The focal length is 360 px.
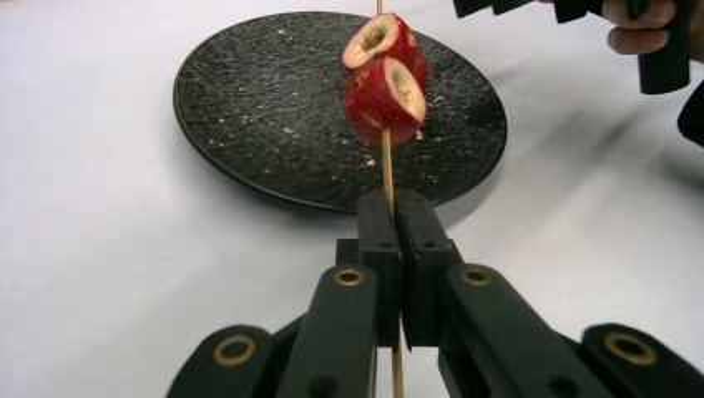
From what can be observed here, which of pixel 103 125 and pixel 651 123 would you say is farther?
pixel 651 123

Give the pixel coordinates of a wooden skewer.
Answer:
[386, 166]

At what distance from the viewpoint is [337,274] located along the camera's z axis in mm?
73

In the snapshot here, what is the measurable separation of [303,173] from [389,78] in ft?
0.322

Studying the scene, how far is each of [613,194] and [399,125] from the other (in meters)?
0.202

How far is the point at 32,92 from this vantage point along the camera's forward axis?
223 millimetres

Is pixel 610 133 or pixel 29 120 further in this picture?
pixel 610 133

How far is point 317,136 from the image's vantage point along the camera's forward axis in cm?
21.6

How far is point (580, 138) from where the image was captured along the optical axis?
0.887ft

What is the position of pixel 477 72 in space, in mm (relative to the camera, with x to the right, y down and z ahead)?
(93, -95, 267)

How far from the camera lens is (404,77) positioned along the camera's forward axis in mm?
106

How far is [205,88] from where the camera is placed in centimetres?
21.6

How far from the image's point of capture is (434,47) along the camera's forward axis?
0.287 meters

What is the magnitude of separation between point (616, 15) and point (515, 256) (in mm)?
159

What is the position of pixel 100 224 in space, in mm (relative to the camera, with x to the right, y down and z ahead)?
(-120, 12, 171)

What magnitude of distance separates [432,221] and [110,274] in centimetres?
14.5

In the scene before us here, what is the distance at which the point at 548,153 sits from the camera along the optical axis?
10.00 inches

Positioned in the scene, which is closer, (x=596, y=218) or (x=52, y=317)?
(x=52, y=317)
